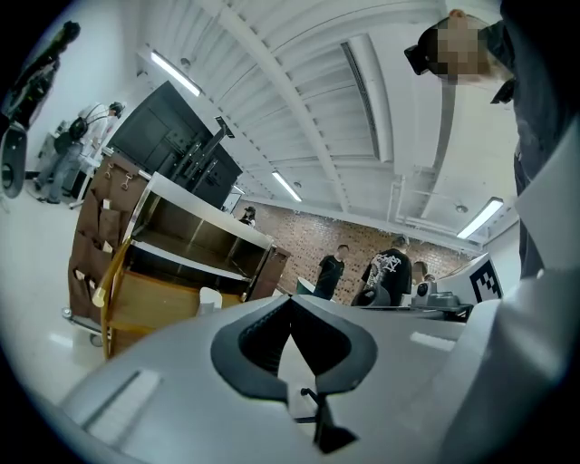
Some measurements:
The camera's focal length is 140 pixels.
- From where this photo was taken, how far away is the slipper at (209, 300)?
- 54 cm
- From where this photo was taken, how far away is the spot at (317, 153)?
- 216 cm
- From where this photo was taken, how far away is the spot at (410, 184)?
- 187 cm
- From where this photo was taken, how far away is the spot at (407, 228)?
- 258 cm
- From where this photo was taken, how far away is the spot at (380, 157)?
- 144 cm
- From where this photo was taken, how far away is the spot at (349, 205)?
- 362 cm
